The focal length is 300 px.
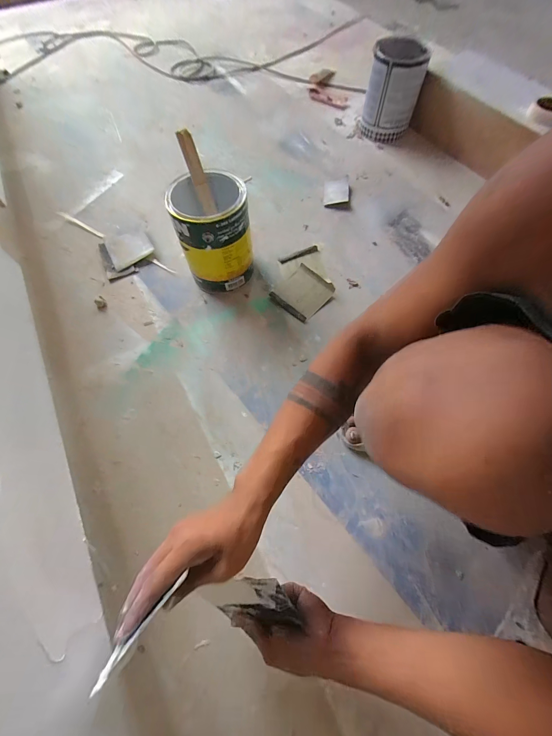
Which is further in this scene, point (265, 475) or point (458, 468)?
point (265, 475)

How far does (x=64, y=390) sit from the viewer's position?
2.063 ft

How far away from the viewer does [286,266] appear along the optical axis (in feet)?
2.534

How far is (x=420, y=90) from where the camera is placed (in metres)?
0.886

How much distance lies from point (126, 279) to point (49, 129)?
2.700ft

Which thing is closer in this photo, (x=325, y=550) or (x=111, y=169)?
(x=325, y=550)

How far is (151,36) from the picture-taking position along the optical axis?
4.847ft

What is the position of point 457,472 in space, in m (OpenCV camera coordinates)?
(0.098, 0.057, 0.162)

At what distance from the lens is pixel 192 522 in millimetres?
333

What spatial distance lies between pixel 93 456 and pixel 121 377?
16.6 centimetres

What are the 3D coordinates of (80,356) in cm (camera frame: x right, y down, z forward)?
(-42.8, -2.5, 65.7)

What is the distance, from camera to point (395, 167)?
3.109ft

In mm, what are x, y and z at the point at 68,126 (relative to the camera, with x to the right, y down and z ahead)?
(-743, -863, 1071)

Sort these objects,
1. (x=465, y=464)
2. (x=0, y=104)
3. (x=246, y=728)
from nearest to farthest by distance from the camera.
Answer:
(x=465, y=464), (x=246, y=728), (x=0, y=104)

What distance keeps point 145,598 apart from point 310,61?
173.8cm

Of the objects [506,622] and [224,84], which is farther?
[224,84]

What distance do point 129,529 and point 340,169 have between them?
113.8 centimetres

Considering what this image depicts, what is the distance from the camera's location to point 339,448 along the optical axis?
0.582 metres

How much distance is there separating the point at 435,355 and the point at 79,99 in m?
1.612

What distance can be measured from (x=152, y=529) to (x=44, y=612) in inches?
11.28

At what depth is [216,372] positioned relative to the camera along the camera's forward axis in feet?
2.150

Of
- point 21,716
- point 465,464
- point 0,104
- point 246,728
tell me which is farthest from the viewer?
point 0,104

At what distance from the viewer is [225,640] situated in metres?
0.464
